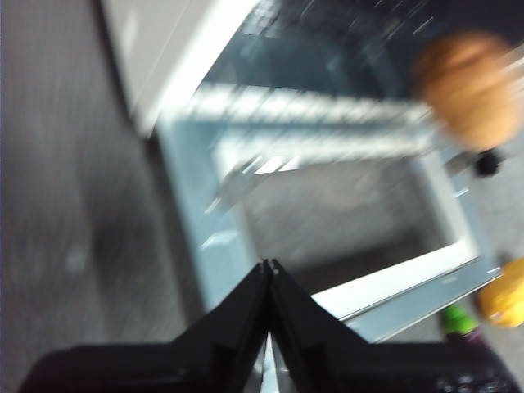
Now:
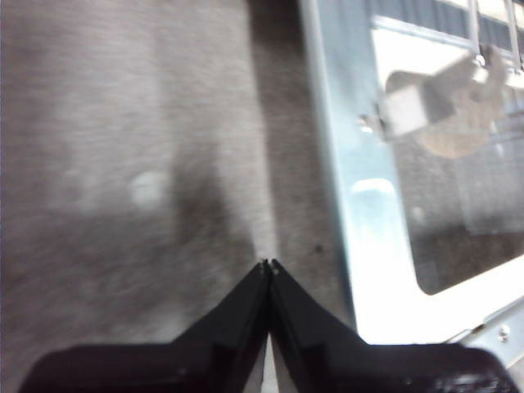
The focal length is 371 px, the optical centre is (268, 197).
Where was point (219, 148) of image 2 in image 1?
[126, 225]
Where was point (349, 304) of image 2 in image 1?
hidden
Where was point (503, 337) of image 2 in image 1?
hidden
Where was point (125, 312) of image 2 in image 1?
[65, 339]
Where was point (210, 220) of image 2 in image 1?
[122, 273]
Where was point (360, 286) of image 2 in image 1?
hidden
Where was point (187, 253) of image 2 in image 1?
[107, 296]
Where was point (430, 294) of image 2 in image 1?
hidden
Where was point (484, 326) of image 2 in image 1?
hidden
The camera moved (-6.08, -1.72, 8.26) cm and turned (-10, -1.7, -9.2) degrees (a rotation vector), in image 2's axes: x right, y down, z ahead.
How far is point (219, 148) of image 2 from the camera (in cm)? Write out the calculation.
Match in image 1: (126, 225)
Lens distortion: small
Without the rotation = (126, 225) rotated by (10, 1.7, 9.2) degrees = (140, 138)
Parallax in x = 140 - 219 = -79 px
Pixels from centre = 140 - 268 = -128 px
Depth = (focal length * move right - pixels from centre * move ahead) / parallax = (371 * (-6.08) - (-128) * 8.26) / (-79) = (-2255.68 - (-1057.28)) / (-79) = -1198.4 / (-79) = 15.2 cm
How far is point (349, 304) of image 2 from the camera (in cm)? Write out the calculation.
Match in image 1: hidden, so can't triangulate
Estimated depth: about 12.3 cm
